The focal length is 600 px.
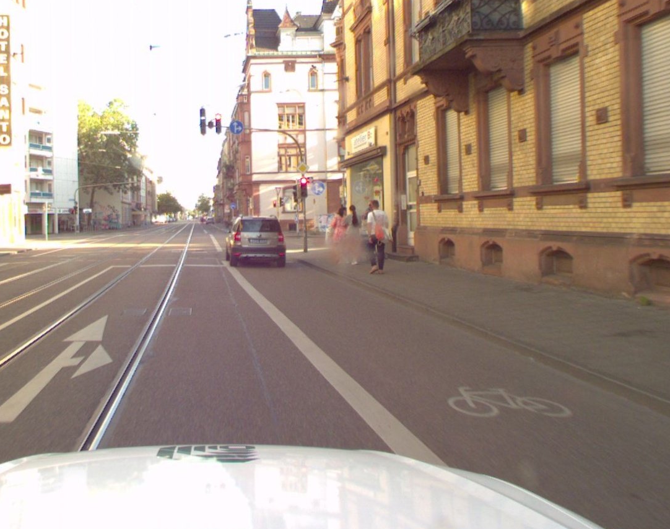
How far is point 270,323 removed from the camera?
8.55m

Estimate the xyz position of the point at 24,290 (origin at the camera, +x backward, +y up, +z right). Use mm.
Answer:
(-11634, -591, -6537)

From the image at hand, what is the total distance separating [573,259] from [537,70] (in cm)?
351

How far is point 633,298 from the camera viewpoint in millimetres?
9563

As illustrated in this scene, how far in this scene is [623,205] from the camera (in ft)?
32.2

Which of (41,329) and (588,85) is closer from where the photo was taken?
(41,329)

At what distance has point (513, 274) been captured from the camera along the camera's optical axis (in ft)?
41.4

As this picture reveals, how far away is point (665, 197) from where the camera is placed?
29.6ft

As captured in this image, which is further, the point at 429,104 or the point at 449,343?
the point at 429,104

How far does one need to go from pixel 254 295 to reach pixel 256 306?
5.21ft

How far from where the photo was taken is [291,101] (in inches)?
2279

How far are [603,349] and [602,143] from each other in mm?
4248

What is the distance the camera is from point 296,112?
191 ft

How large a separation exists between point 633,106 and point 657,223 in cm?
173

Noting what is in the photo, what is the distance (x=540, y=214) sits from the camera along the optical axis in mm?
11812

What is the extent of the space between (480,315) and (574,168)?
3.41 metres

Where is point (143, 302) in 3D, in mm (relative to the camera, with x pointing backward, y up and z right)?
(-10237, -679, -3400)

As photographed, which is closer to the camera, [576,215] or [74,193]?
[576,215]

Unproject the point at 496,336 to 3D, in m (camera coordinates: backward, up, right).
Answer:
(-7.95, -0.83, 1.82)

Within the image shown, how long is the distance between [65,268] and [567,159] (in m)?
13.4

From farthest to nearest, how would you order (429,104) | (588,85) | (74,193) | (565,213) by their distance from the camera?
(74,193), (429,104), (565,213), (588,85)

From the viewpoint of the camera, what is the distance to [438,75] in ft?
46.1

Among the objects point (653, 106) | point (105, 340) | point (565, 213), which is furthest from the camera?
point (565, 213)
